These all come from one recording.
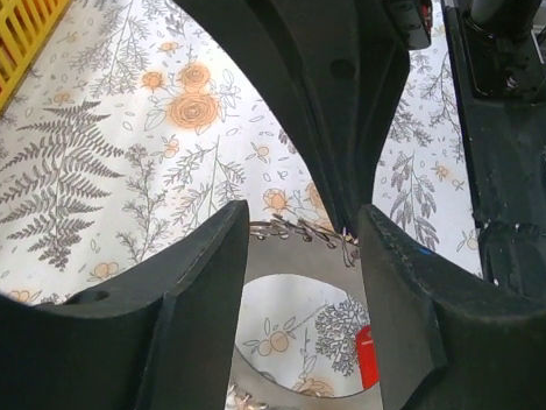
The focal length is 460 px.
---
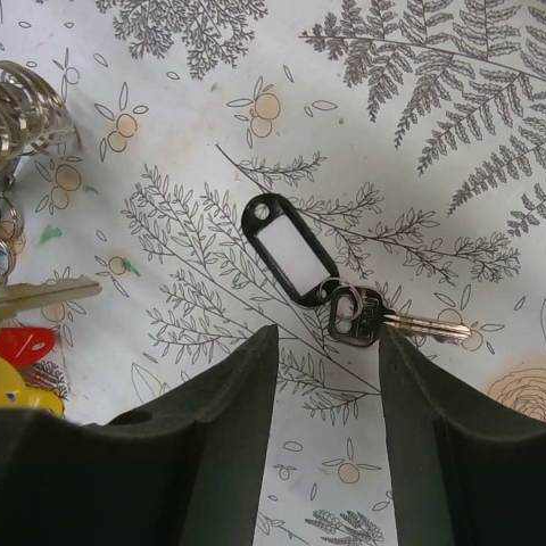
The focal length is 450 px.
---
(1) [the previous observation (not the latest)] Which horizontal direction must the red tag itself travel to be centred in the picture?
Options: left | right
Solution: left
